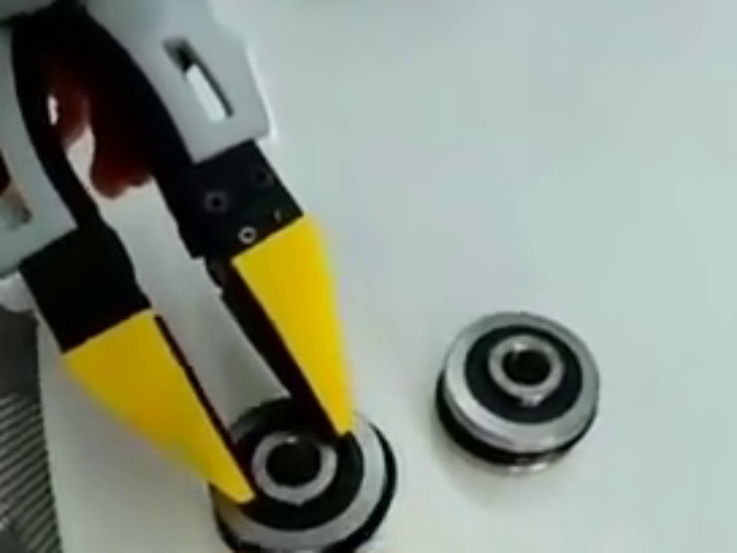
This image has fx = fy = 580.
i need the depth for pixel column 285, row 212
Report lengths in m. 0.126 m
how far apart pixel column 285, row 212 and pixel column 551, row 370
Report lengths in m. 0.077 m
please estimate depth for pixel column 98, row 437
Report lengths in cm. 15.2 cm
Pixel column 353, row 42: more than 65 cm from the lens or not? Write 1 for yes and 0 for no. 0
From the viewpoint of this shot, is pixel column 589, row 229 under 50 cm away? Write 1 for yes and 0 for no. 1
